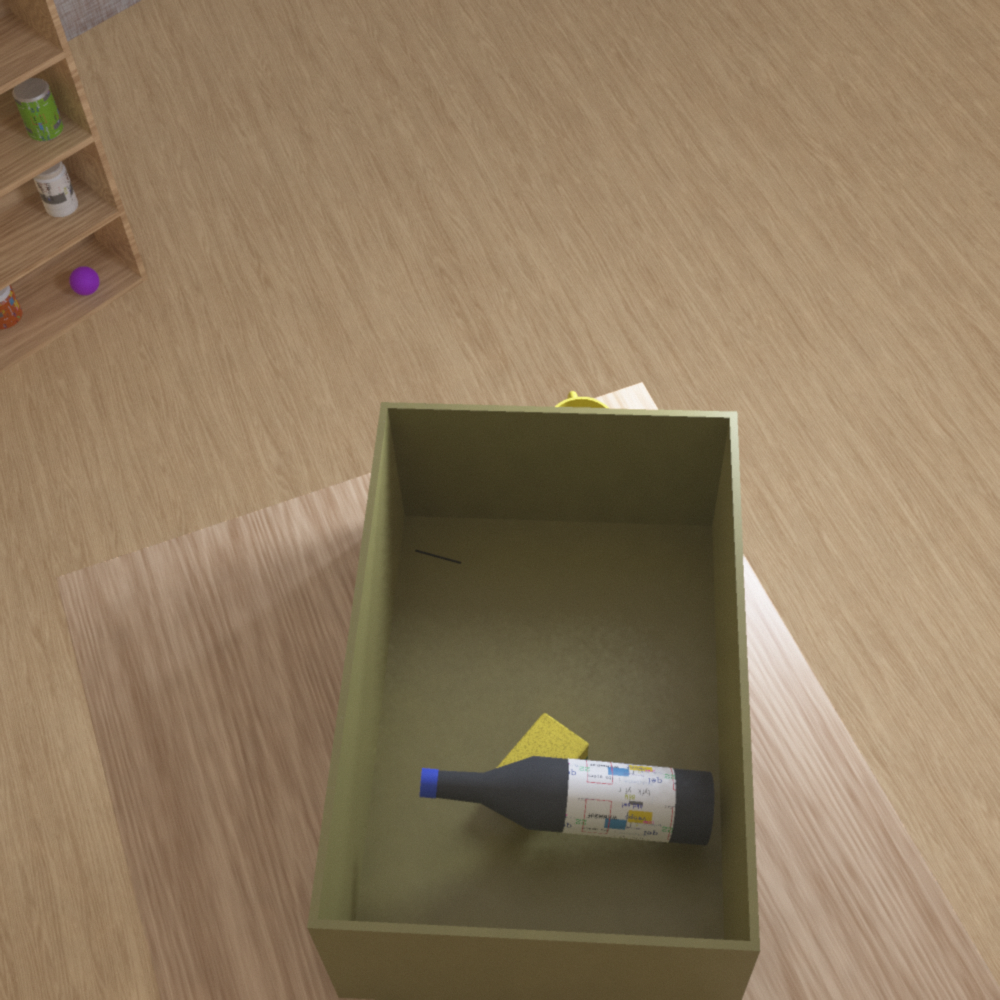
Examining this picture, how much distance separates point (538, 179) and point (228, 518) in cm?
118.8

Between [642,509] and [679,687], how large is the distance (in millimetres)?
231

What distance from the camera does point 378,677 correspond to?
1.591m

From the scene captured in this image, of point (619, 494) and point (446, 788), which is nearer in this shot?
point (446, 788)

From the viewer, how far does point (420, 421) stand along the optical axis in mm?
1612

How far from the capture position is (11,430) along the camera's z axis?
3.077m

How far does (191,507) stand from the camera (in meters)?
2.943

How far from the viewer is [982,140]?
3.498m

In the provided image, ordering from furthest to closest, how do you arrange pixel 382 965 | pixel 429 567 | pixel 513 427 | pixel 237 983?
pixel 429 567 → pixel 513 427 → pixel 237 983 → pixel 382 965

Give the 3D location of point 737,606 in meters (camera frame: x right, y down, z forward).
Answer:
(0.241, 0.108, 1.432)

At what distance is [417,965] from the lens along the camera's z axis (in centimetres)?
133.1

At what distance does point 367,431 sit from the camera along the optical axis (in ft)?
9.980

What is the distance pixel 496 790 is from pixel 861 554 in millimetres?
1560

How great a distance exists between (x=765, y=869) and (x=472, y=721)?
359 mm

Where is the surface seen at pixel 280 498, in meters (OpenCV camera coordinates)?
(-0.458, -0.003, 2.949)

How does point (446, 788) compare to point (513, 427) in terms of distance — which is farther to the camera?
point (513, 427)

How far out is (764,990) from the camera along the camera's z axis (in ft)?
4.689
